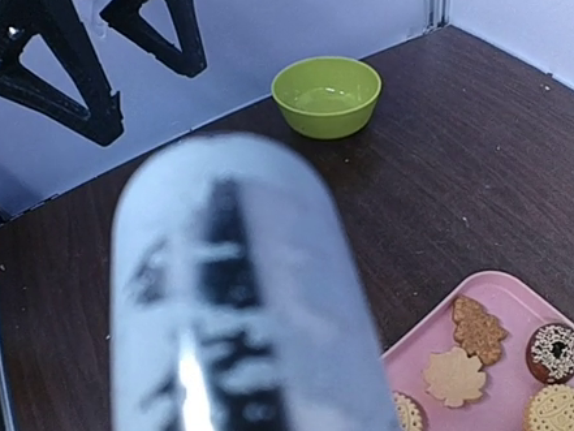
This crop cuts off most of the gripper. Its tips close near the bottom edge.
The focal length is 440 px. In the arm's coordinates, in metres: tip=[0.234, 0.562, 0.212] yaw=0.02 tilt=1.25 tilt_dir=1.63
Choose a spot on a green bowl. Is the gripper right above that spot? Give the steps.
Green bowl: at (324, 95)
Going straight down, the gripper lands: below the image
Error right in the image ≈ 0.050 m
Error up in the image ≈ 0.400 m
Image right, in the arm's axes = (cos(yaw), sin(yaw)) = (cos(0.02), sin(0.02)) = (1.000, 0.020)
Image up, in the arm's axes = (-sin(yaw), cos(yaw)) = (-0.020, 1.000)
Move = error right * image right + error up * image up = 0.050 * (1.000, 0.020) + 0.400 * (-0.020, 1.000) = (0.042, 0.401) m
Goal = tip + move = (0.234, 0.562) + (0.042, 0.401) = (0.276, 0.963) m
Distance to move = sqrt(0.042^2 + 0.401^2) = 0.403 m
Lined up (within 0.02 m)? 0.403 >= 0.02, so no
